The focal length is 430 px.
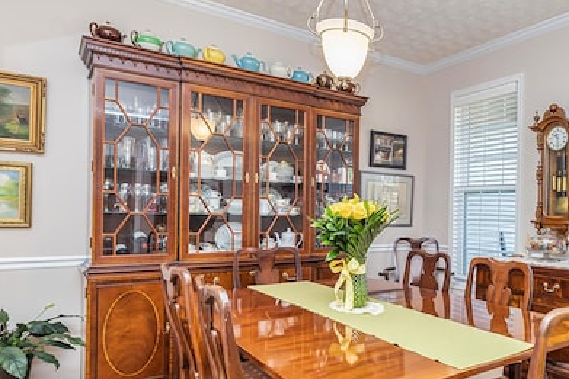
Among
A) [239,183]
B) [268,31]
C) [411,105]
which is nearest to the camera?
[239,183]

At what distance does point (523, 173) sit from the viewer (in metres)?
3.98

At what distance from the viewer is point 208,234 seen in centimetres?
307

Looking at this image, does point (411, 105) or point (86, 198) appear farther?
point (411, 105)

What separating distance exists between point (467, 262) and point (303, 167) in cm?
212

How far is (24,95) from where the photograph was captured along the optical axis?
273 cm

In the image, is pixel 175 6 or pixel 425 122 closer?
pixel 175 6

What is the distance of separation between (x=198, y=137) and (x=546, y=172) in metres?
2.84

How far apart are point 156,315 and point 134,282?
269 mm

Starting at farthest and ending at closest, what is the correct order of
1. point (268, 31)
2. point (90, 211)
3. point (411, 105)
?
point (411, 105)
point (268, 31)
point (90, 211)

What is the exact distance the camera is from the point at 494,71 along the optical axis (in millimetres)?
4311

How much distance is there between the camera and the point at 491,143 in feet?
14.1

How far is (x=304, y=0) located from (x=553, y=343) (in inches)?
113

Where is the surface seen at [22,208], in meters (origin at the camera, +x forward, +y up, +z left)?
(2.67, -0.12, 1.67)

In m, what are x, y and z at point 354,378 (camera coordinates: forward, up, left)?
(1.27, -0.57, -0.21)

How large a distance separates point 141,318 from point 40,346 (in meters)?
0.61

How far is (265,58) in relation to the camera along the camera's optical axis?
12.6 ft

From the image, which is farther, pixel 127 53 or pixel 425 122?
pixel 425 122

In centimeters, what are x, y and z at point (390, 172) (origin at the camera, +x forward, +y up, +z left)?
(461, 16, -108)

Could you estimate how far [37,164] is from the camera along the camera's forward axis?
2.75m

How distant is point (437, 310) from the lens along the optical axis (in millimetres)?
2157

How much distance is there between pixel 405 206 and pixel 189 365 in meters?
3.38

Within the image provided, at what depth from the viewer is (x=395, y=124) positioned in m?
4.68
